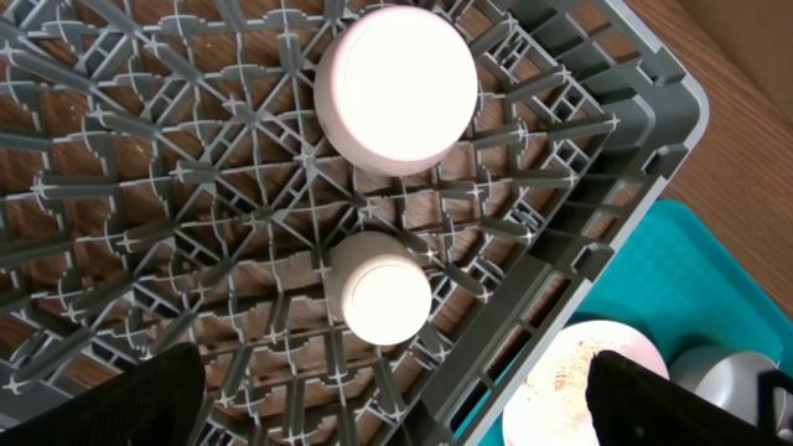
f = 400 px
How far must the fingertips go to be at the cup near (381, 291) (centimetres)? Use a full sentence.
Measured at the fingertips, my distance to the cup near (381, 291) is 14.7 cm.
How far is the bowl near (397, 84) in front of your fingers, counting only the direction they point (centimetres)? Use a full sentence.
Looking down the gripper's axis, the fingertips are behind the bowl near (397, 84) by 19.6 cm.
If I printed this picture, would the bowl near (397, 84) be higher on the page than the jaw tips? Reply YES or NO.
YES.
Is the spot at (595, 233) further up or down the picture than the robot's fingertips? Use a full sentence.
In the picture, the spot at (595, 233) appears further up.
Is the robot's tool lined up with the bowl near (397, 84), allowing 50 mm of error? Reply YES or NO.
YES
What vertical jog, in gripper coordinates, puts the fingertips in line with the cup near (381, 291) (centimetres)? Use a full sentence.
The up/down offset of the cup near (381, 291) from the tool axis, in gripper coordinates, is 7.1 cm down.
